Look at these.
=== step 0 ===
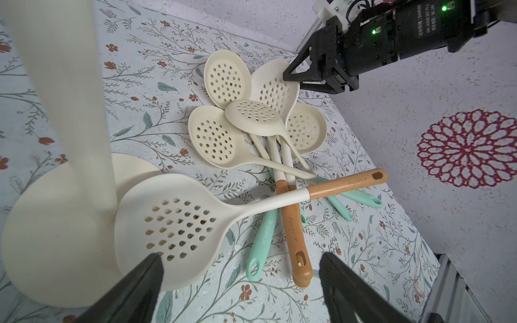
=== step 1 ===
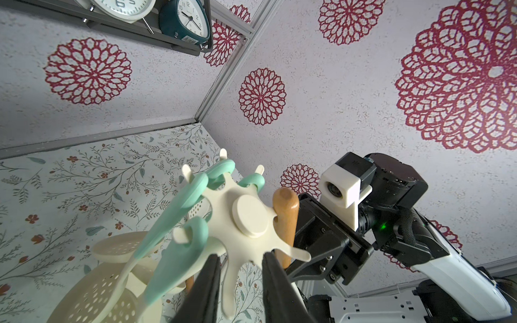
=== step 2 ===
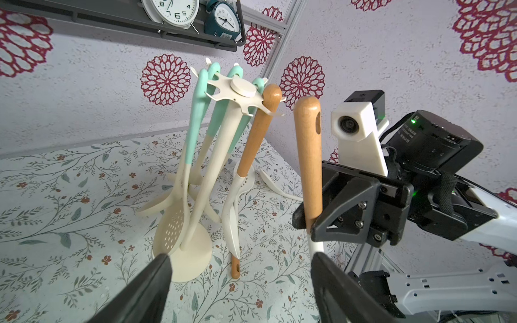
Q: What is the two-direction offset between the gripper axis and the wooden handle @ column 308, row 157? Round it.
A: right 5 cm, up 3 cm
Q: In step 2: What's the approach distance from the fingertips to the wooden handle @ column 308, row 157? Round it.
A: approx. 7 cm
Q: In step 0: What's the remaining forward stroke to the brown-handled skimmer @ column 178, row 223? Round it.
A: approx. 9 cm
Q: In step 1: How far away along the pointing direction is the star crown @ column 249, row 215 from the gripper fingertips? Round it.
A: approx. 2 cm
